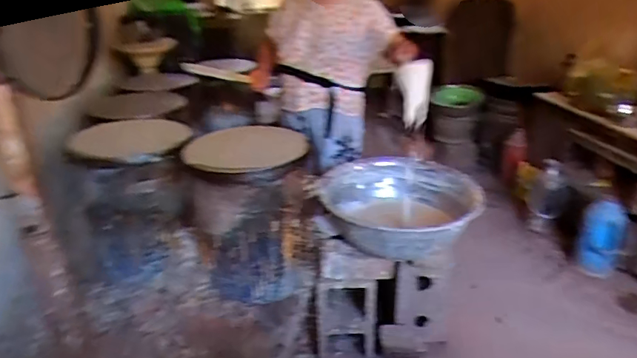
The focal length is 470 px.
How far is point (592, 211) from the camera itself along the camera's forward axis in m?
2.124

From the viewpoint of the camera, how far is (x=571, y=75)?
244.6cm

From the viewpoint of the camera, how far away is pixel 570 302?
1961mm

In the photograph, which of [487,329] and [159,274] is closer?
[159,274]

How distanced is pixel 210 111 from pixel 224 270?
1012 millimetres

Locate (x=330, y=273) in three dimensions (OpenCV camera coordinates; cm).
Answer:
(3.8, 29.5, 145.5)

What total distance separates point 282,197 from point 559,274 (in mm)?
1550

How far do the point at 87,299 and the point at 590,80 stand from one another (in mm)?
2476

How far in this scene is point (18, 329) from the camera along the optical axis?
52.12 inches

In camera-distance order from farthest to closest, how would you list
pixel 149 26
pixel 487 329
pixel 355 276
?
pixel 149 26
pixel 487 329
pixel 355 276

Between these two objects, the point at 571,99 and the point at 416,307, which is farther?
the point at 571,99

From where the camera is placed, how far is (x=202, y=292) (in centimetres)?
143.7

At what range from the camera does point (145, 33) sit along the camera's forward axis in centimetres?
224.1

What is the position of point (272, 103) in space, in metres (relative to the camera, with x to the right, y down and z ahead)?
(-0.216, -0.357, 2.211)

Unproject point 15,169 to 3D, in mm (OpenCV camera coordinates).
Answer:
(-644, -20, 993)

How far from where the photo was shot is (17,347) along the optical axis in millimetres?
1316

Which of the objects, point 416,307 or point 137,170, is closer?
point 137,170

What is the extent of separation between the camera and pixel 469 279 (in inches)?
79.91

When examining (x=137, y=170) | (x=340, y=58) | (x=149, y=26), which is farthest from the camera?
(x=149, y=26)

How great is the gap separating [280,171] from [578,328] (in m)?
1.386

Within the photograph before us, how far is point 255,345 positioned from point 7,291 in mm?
745

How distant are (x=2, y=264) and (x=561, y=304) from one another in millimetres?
2021

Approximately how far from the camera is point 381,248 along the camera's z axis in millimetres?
1387
